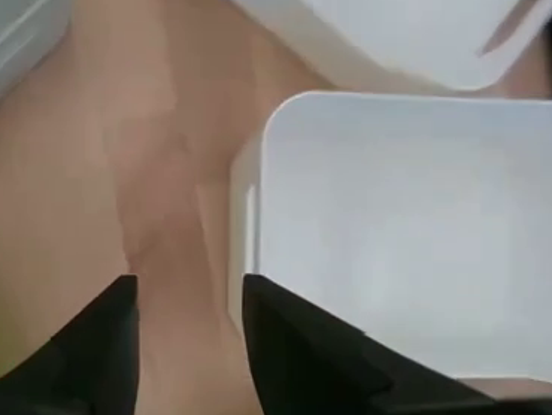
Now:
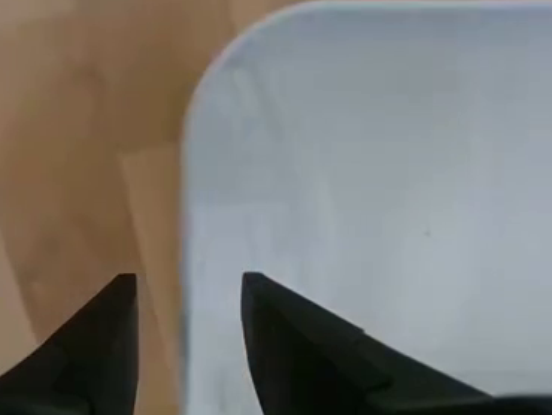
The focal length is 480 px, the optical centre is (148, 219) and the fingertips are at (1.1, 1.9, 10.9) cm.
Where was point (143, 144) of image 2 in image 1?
[208, 182]
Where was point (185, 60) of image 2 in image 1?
[232, 137]
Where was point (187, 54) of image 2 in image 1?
[233, 134]
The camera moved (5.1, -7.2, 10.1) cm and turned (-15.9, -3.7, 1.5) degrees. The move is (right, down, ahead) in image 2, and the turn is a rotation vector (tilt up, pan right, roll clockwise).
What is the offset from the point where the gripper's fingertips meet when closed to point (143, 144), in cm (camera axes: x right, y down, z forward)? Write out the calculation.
In image 1: (208, 182)
Lens distortion: small
Corrected for the turn = (208, 182) rotated by (15.9, 3.7, -1.5) degrees = (242, 38)
Disparity in y = 38 − 144 = -106 px
Pixels from centre = 38 − 219 = -181 px
Depth = (focal length × move down − pixels from centre × move ahead) / disparity = (480 × (-7.2) − (-181) × 10.1) / (-106) = (-3456 − (-1828.1)) / (-106) = -1627.9 / (-106) = 15.4 cm
Right of the camera = (x − centre x) × depth / focal length = (143 − 148) × 15.4 / 480 = -0.2 cm
Down from the camera = (y − centre y) × depth / focal length = (144 − 219) × 15.4 / 480 = -2.4 cm
From the fingertips = (right, down, depth) − fingertips = (-0.2, -2.4, 15.4) − (1.1, 1.9, 10.9) = (-1.3, -4.3, 4.5) cm
Between the fingers? no
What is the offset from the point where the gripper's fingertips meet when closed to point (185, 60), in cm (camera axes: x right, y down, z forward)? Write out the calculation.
In image 1: (232, 137)
Lens distortion: small
Corrected for the turn = (232, 137) rotated by (15.9, 3.7, -1.5) degrees = (270, -16)
Disparity in x = 270 − 185 = 85 px
Pixels from centre = 270 − 148 = 122 px
Depth = (focal length × move right − pixels from centre × move ahead) / disparity = (480 × 5.1 − 122 × 10.1) / 85 = (2448 − 1232.2) / 85 = 1215.8 / 85 = 14.3 cm
Right of the camera = (x − centre x) × depth / focal length = (185 − 148) × 14.3 / 480 = 1.1 cm
Down from the camera = (y − centre y) × depth / focal length = (60 − 219) × 14.3 / 480 = -4.7 cm
From the fingertips = (right, down, depth) − fingertips = (1.1, -4.7, 14.3) − (1.1, 1.9, 10.9) = (0.0, -6.6, 3.4) cm
Between the fingers? no
